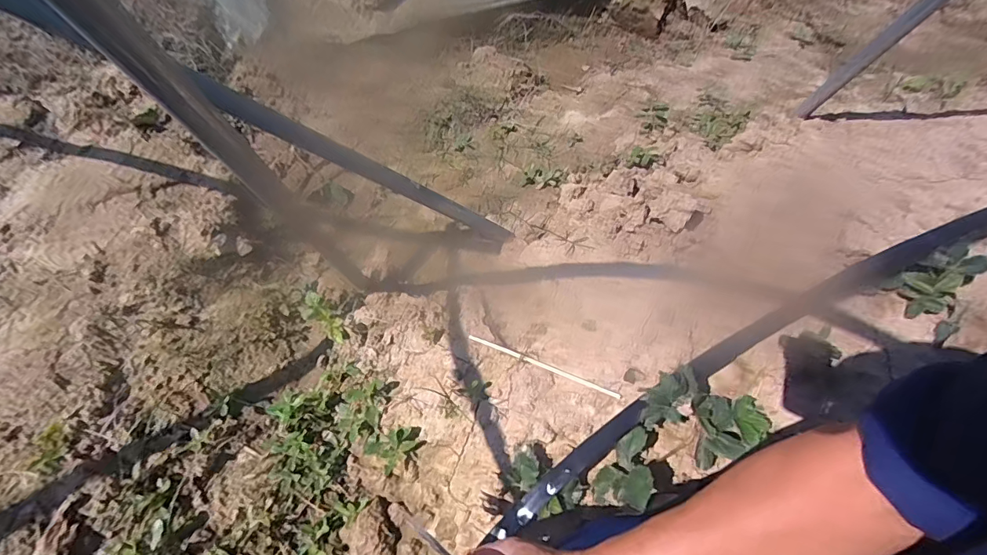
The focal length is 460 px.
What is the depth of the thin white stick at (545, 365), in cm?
63.7
